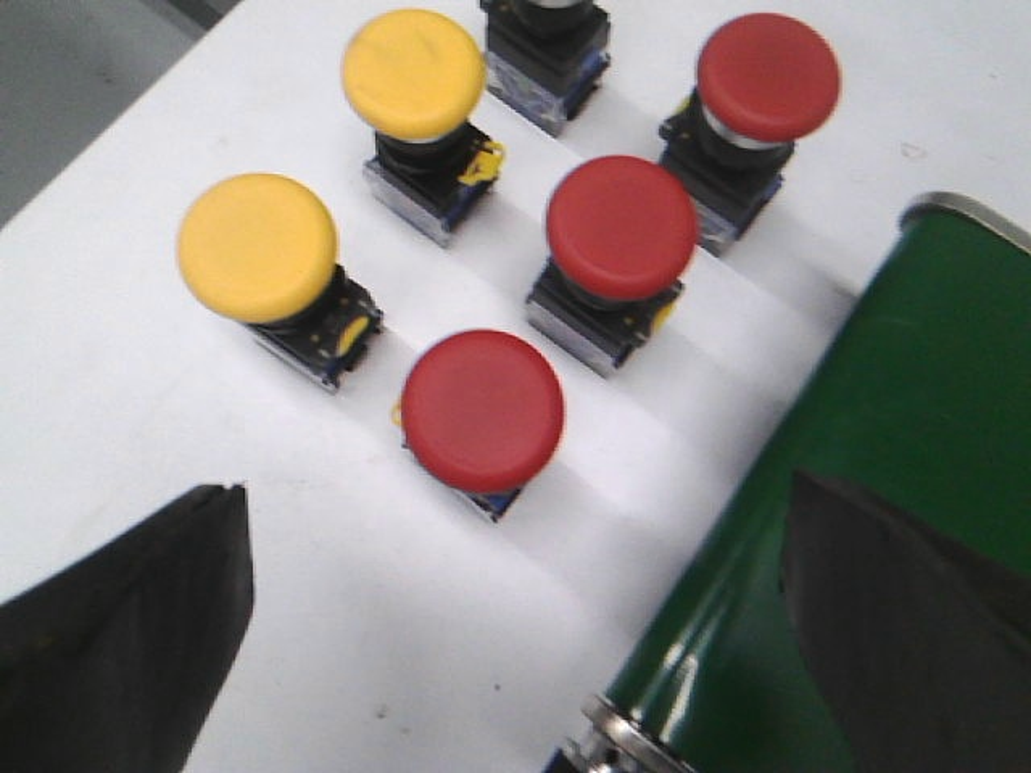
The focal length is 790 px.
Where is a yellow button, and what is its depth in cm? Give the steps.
Position in the image: (260, 234)
Edges: (179, 248), (335, 248)
Apparent size = 335 - 179 = 156 px
True size ~ 3.7 cm
Distance from the camera = focal length * true size / apparent size = 790 * 3.7 / 156 = 18.7 cm
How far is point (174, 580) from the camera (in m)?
0.082
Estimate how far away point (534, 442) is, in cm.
17.9
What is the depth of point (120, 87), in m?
1.135
